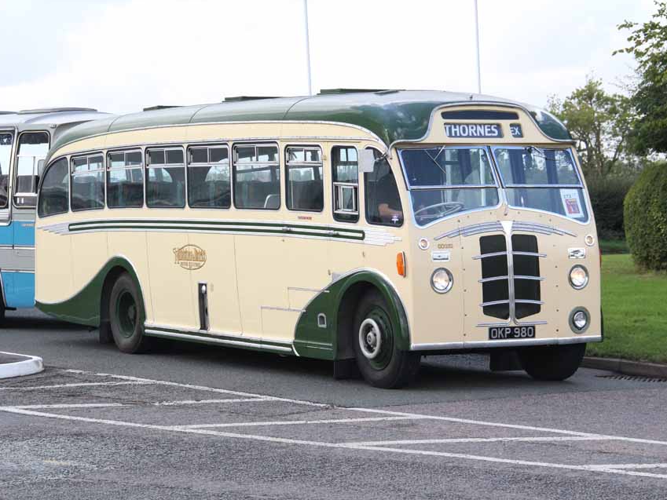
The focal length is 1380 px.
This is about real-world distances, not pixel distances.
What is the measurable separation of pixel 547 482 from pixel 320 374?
20.8ft

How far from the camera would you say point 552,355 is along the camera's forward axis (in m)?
13.8

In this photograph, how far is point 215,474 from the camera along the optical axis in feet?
28.5

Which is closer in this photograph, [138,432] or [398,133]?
[138,432]

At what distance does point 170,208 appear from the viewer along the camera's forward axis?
1605 centimetres

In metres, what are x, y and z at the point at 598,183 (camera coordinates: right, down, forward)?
(10.06, -2.54, 52.44)

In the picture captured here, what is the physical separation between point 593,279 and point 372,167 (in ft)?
7.85

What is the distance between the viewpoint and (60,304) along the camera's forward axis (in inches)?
725

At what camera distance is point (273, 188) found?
1439cm

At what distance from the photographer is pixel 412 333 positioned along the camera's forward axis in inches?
493

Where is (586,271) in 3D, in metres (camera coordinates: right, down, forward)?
(2.42, 0.21, 13.21)

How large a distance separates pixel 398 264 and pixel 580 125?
59854 millimetres

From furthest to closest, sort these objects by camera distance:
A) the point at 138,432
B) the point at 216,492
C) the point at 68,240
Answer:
the point at 68,240 > the point at 138,432 > the point at 216,492

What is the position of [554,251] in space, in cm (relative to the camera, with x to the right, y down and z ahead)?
(208, 1, 1300)

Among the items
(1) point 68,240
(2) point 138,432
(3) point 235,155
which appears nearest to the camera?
(2) point 138,432

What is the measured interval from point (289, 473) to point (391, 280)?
4.29 m

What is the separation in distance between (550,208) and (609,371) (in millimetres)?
2515

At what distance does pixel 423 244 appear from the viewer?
12561 mm

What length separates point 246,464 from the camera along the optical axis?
905 cm

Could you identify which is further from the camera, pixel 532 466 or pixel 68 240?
pixel 68 240

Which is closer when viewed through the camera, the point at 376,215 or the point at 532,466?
the point at 532,466

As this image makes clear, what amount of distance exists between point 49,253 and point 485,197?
7860 mm

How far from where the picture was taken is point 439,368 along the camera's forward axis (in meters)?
15.0
